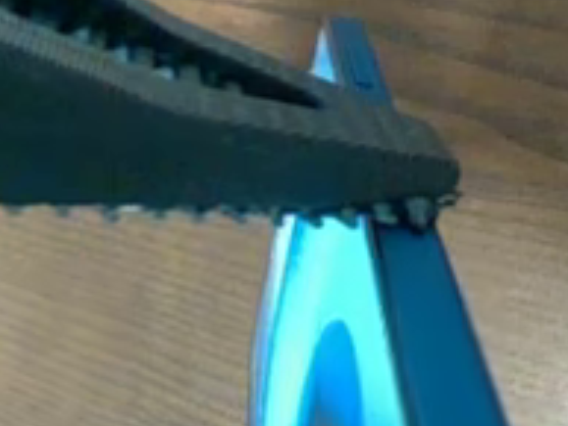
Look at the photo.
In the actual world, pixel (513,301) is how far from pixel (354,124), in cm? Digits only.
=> 16.4
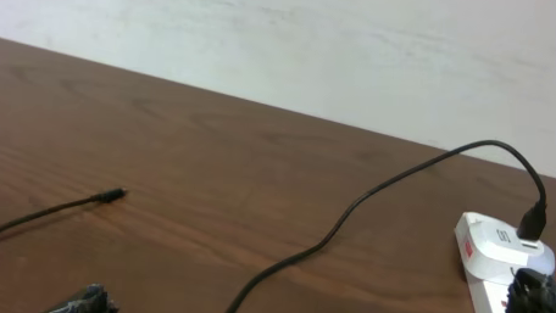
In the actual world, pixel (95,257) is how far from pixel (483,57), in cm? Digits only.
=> 52.2
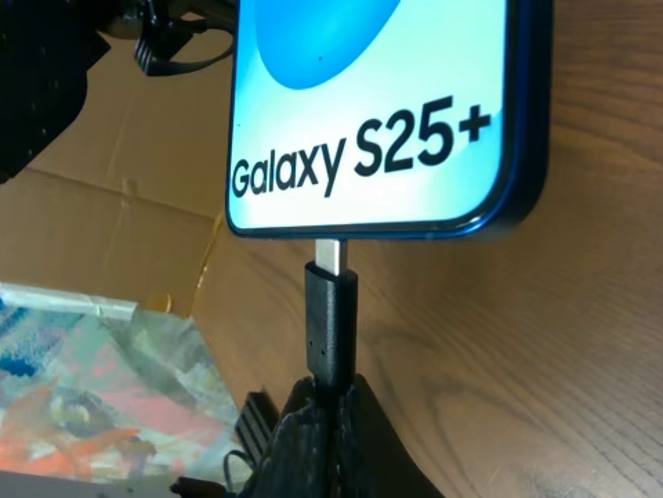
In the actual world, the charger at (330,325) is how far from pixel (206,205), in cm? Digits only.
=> 80.8
